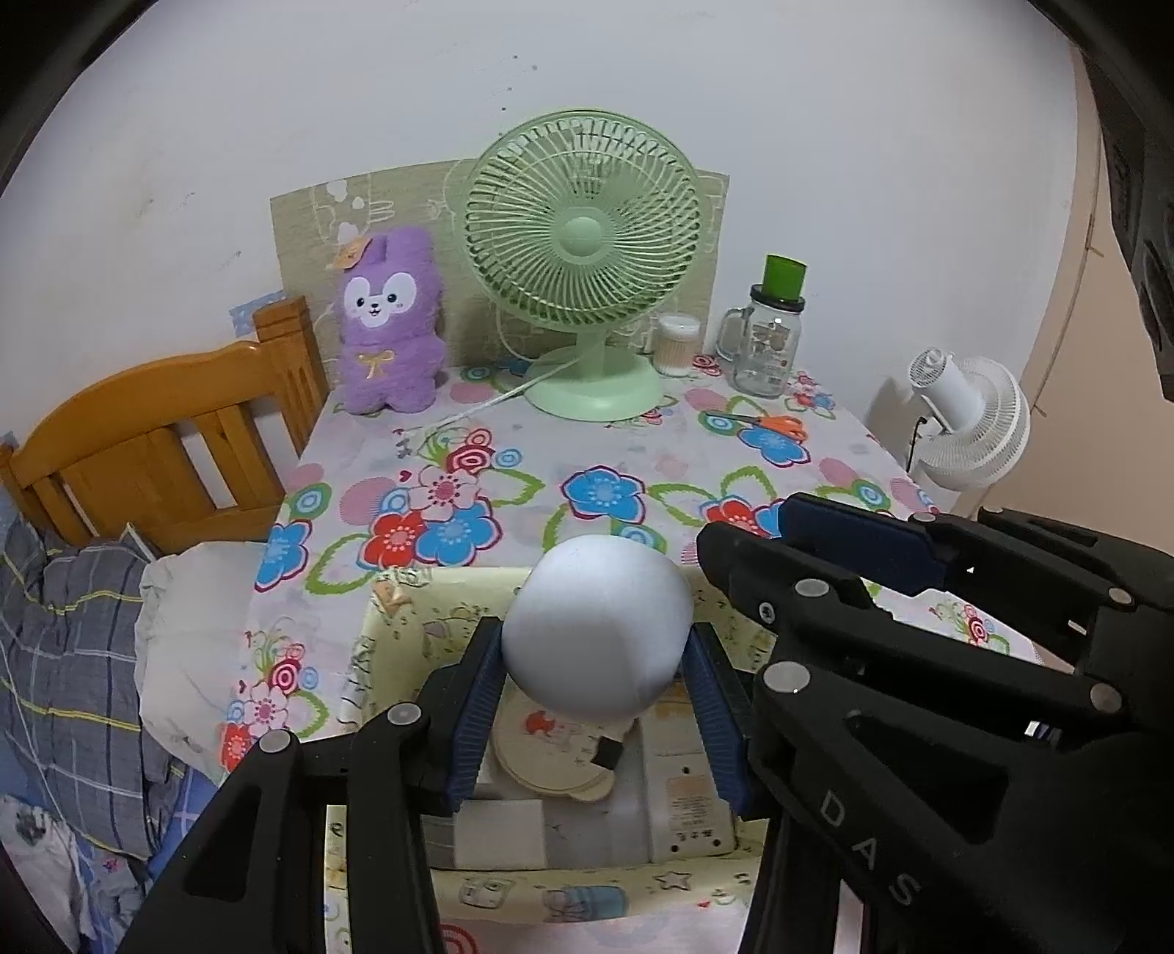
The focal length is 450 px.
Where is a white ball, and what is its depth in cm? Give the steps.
Position in the image: (596, 627)
Endpoints: (521, 589), (677, 667)
Size in pixels = sqrt((677 - 521)^2 + (667 - 589)^2) = 174 px
True size: about 4.4 cm
Depth = focal length * true size / size in pixels = 450 * 4.4 / 174 = 11.4 cm
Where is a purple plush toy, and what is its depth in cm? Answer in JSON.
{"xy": [389, 296], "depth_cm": 42.4}
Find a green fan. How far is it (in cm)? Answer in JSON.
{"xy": [580, 220], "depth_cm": 30.3}
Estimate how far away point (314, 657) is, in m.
0.268
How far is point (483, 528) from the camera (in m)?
0.369
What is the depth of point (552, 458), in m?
0.441
